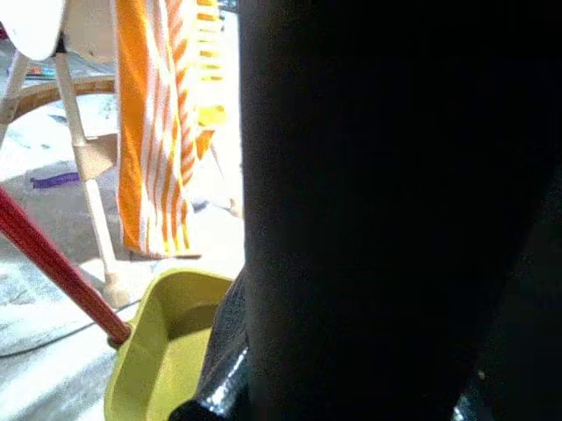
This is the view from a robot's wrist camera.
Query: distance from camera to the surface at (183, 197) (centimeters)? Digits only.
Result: 95.4
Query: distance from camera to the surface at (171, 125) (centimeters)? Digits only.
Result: 81.4
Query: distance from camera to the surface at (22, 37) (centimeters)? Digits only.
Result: 75.0
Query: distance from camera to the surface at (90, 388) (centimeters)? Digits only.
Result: 70.7
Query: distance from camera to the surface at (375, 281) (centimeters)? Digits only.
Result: 6.0
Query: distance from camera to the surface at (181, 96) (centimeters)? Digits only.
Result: 80.8
